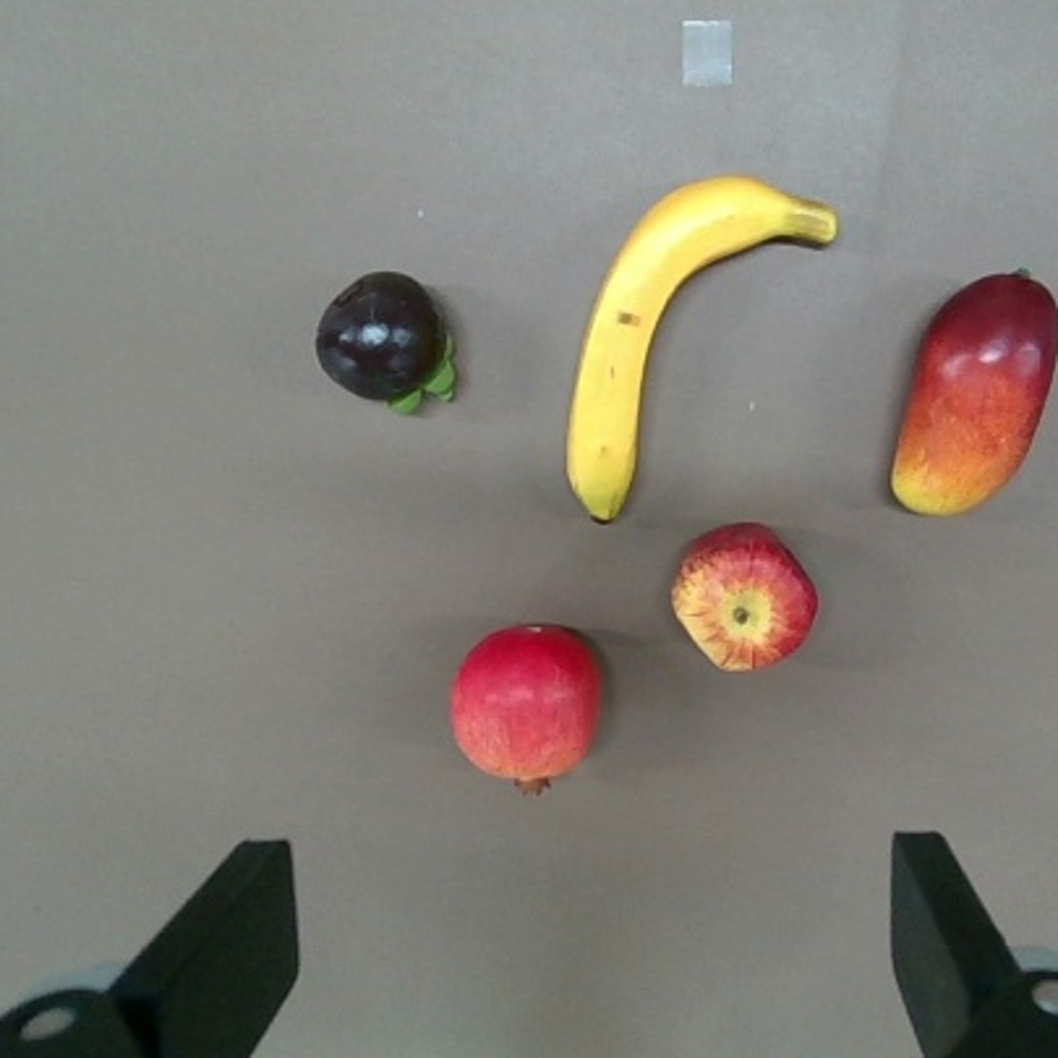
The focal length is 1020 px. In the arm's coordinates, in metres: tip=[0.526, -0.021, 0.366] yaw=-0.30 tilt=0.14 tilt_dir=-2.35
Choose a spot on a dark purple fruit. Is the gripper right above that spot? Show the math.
Dark purple fruit: pixel (385, 346)
Spot straight below the gripper: (689, 446)
Error right in the image ~ -0.140 m
Error up in the image ~ 0.058 m
Image right, in the arm's axes = (cos(yaw), sin(yaw)) = (cos(-0.30), sin(-0.30)) = (0.955, -0.296)
Image up, in the arm's axes = (-sin(yaw), cos(yaw)) = (0.296, 0.955)
Move = error right * image right + error up * image up = -0.140 * (0.955, -0.296) + 0.058 * (0.296, 0.955) = (-0.117, 0.097) m
New position = tip + move = (0.526, -0.021) + (-0.117, 0.097) = (0.409, 0.076) m
Distance to move = sqrt((-0.117)**2 + 0.097**2) = 0.152 m
Lined up (within 0.02 m)? 0.152 >= 0.02, so no
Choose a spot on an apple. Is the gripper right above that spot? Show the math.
Apple: pixel (745, 596)
Spot straight below the gripper: (689, 446)
Error right in the image ~ 0.028 m
Error up in the image ~ -0.061 m
Image right, in the arm's axes = (cos(yaw), sin(yaw)) = (cos(-0.30), sin(-0.30)) = (0.955, -0.296)
Image up, in the arm's axes = (-sin(yaw), cos(yaw)) = (0.296, 0.955)
Move = error right * image right + error up * image up = 0.028 * (0.955, -0.296) + (-0.061) * (0.296, 0.955) = (0.009, -0.067) m
New position = tip + move = (0.526, -0.021) + (0.009, -0.067) = (0.535, -0.088) m
Distance to move = sqrt(0.009**2 + (-0.067)**2) = 0.068 m
Lined up (within 0.02 m)? 0.068 >= 0.02, so no
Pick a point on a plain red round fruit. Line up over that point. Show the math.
Plain red round fruit: pixel (531, 685)
Spot straight below the gripper: (689, 446)
Error right in the image ~ -0.076 m
Error up in the image ~ -0.107 m
Image right, in the arm's axes = (cos(yaw), sin(yaw)) = (cos(-0.30), sin(-0.30)) = (0.955, -0.296)
Image up, in the arm's axes = (-sin(yaw), cos(yaw)) = (0.296, 0.955)
Move = error right * image right + error up * image up = -0.076 * (0.955, -0.296) + (-0.107) * (0.296, 0.955) = (-0.104, -0.080) m
New position = tip + move = (0.526, -0.021) + (-0.104, -0.080) = (0.422, -0.101) m
Distance to move = sqrt((-0.104)**2 + (-0.080)**2) = 0.131 m
Lined up to begin with (within 0.02 m)? 0.131 >= 0.02, so no
